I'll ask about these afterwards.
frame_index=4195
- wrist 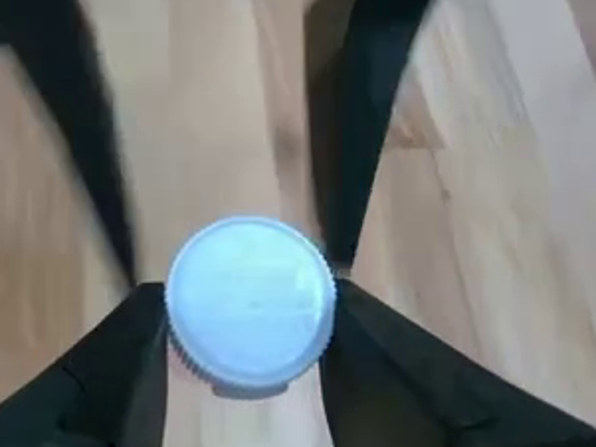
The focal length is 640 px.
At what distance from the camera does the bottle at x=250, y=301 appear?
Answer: ~9.7 centimeters
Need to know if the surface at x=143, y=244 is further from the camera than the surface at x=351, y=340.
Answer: Yep
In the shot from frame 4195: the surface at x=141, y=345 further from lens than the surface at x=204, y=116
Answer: Nope
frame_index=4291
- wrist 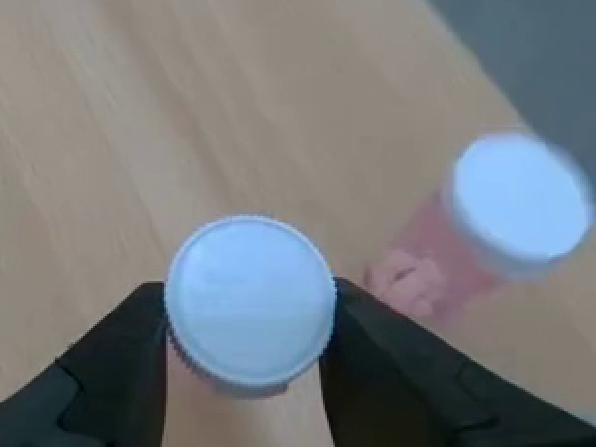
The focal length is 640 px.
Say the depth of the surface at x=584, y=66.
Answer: ~157.0 centimeters
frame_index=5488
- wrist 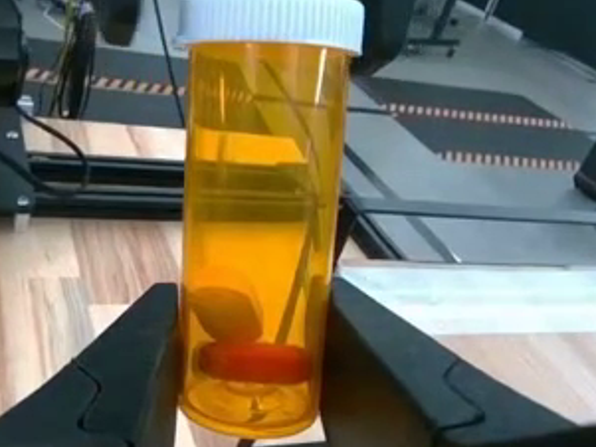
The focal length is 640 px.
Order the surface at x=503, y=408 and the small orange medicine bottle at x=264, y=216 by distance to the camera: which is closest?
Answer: The surface at x=503, y=408
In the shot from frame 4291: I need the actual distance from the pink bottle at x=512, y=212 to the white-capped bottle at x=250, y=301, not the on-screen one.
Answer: ~6.0 centimeters
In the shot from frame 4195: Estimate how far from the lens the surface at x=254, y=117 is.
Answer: ~30.5 centimeters
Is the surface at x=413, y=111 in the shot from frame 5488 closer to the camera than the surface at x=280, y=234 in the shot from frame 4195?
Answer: Nope
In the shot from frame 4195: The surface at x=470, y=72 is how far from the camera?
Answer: ~34.3 centimeters
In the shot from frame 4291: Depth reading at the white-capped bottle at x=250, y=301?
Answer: ~9.6 centimeters
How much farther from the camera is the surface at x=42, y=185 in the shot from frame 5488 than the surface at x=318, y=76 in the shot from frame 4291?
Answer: 28.8 centimeters
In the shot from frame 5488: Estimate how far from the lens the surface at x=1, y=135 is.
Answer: ~51.4 centimeters
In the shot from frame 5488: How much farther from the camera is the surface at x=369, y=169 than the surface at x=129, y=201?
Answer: ~226.2 centimeters
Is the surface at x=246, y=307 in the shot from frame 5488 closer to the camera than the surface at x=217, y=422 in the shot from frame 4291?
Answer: Yep
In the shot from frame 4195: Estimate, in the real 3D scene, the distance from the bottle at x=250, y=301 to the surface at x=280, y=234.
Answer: ~1.2 centimeters
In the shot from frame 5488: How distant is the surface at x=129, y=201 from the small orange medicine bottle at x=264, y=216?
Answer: ~46.6 centimeters
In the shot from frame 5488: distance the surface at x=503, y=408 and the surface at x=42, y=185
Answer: ~48.8 centimeters
